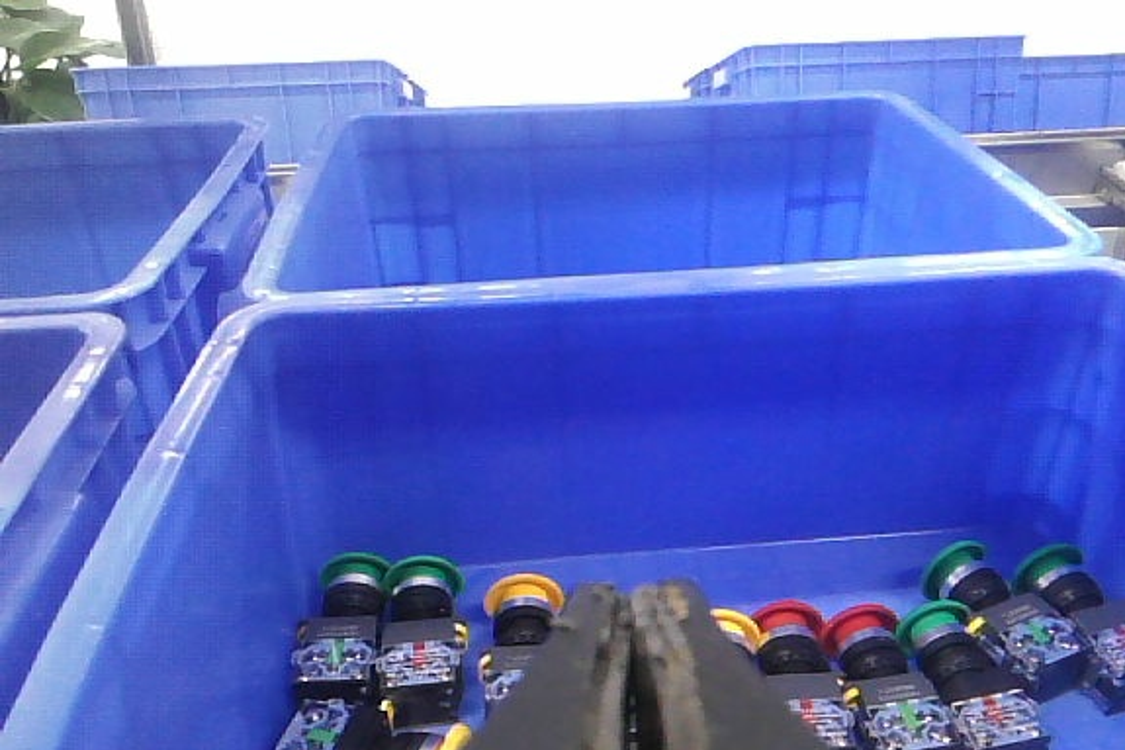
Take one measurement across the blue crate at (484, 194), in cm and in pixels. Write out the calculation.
Physical span ≈ 41.5 cm
Opposite edges: (277, 208), (1022, 181)
Apparent span = √((1022 − 277)² + (208 − 181)²) = 745 px
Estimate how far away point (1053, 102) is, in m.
1.252
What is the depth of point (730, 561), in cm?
51.0
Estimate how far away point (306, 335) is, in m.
0.424
